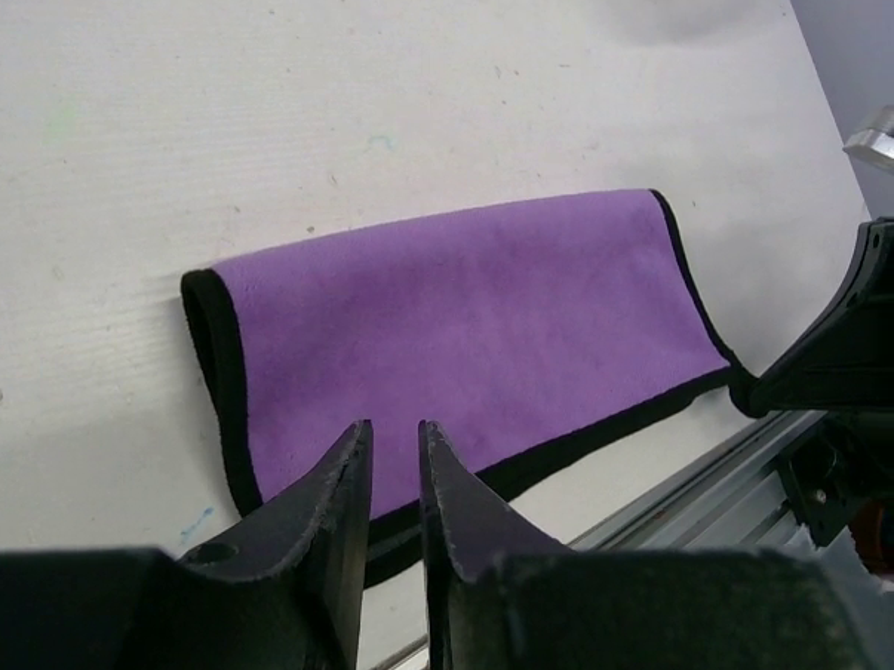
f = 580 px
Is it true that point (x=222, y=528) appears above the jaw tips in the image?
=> no
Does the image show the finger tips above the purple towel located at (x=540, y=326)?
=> no
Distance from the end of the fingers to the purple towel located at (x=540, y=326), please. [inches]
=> 7.1
